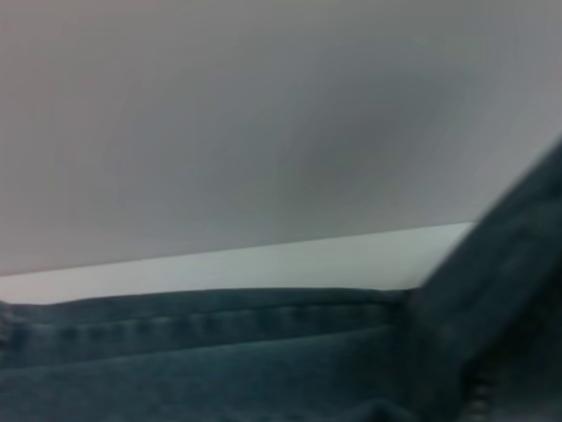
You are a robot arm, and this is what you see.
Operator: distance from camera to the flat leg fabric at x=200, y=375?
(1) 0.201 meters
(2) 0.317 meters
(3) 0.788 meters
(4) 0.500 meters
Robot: (2) 0.317 meters
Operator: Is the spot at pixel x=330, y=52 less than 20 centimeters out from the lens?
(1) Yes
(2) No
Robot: (2) No
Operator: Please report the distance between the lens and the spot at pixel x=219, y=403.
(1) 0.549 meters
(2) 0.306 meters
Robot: (2) 0.306 meters
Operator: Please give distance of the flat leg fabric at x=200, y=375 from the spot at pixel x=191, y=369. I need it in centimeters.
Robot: 0.6 centimeters
